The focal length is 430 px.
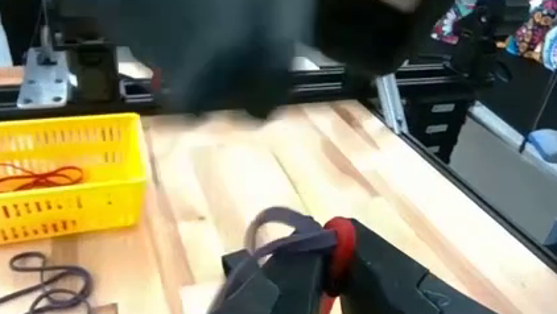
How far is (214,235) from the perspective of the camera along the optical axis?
373mm

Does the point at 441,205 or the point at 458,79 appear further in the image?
the point at 458,79

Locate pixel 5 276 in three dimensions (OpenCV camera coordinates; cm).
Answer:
(-19.9, 8.7, 31.5)

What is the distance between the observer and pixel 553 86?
7.151ft

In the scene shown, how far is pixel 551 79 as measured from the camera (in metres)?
2.170

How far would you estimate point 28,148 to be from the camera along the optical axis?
40.3cm

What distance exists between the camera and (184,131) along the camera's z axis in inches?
20.43

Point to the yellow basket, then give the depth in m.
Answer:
(44, 177), 0.406 m

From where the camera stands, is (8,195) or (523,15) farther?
(523,15)

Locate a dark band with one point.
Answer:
[277,232]

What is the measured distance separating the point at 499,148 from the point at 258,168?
224.1 centimetres

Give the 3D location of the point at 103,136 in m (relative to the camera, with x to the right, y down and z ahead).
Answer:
(-0.171, -0.020, 0.423)

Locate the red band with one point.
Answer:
(342,235)

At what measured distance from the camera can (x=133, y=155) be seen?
39.3 cm

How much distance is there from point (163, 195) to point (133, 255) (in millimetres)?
79

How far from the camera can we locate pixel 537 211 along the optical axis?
184.6cm

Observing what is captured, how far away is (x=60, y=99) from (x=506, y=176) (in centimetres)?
210.9

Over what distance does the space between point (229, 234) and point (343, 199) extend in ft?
0.415

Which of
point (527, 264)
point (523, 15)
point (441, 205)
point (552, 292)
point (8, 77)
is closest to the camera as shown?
point (552, 292)

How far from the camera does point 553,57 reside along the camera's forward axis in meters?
2.098
